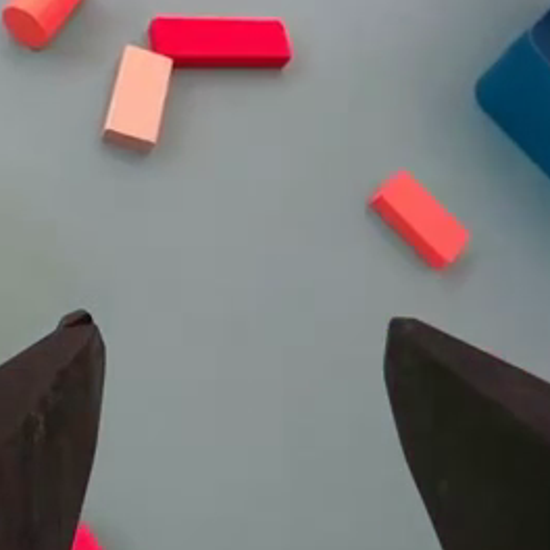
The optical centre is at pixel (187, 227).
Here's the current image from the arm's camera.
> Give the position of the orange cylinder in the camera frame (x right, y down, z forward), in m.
(-0.082, -0.122, 0.378)
